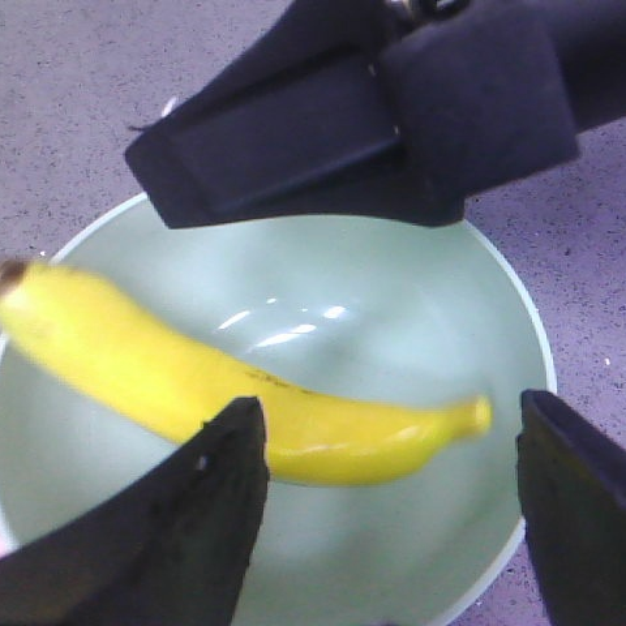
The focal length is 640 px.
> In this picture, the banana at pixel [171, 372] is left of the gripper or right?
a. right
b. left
b. left
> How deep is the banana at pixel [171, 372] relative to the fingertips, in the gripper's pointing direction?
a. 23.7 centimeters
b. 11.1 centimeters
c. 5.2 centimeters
b. 11.1 centimeters
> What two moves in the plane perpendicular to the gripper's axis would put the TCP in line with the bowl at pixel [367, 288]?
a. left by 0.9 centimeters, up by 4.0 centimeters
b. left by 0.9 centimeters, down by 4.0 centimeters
b. left by 0.9 centimeters, down by 4.0 centimeters
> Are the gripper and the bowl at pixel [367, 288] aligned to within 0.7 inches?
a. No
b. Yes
a. No
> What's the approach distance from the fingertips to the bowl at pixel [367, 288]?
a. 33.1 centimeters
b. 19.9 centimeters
b. 19.9 centimeters
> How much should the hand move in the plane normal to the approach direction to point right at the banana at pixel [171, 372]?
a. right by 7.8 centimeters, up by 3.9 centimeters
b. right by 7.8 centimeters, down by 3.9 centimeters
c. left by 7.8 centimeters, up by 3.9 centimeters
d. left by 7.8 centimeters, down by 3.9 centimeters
d. left by 7.8 centimeters, down by 3.9 centimeters
